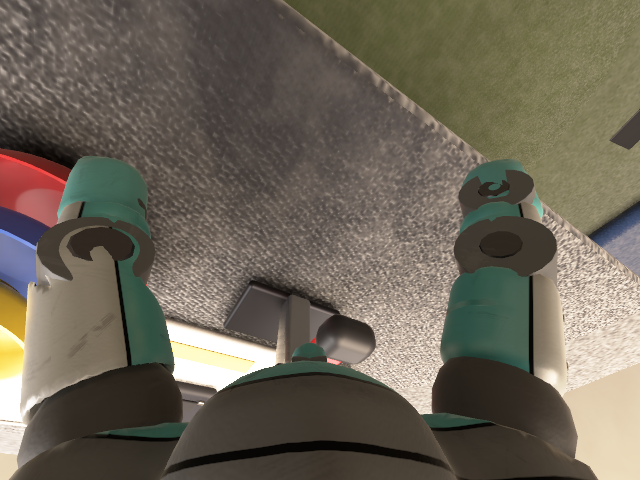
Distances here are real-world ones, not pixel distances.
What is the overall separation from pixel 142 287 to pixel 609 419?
2.302m

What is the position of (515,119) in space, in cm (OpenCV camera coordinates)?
(66.9, -41.2, 90.8)

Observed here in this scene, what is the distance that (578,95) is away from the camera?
0.869 meters

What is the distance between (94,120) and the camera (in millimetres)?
211

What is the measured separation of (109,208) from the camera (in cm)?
7.5

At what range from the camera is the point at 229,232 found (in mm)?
282

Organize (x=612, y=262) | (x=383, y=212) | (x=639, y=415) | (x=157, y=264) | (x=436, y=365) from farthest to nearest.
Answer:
(x=639, y=415) > (x=436, y=365) > (x=612, y=262) > (x=157, y=264) > (x=383, y=212)

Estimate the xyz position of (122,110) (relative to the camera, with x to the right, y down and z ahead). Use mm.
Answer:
(-155, -101, 208)

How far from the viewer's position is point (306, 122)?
0.716 feet

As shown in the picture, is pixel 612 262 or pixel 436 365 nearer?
pixel 612 262

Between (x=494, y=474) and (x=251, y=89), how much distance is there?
9.23 inches

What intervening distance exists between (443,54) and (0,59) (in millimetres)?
943

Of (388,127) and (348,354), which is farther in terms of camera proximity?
(388,127)

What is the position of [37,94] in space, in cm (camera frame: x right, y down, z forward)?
(-21.2, -10.9, 19.9)

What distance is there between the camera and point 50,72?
19.1 cm

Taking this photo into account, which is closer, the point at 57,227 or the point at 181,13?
the point at 57,227

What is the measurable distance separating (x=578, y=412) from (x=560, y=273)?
1932 millimetres

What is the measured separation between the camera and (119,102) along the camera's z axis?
20.4 centimetres

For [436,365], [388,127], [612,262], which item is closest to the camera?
[388,127]

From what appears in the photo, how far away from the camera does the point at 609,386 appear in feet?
4.822

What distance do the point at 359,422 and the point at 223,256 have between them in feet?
0.977

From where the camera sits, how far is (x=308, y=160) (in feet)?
0.780

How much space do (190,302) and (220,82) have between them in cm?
26.7
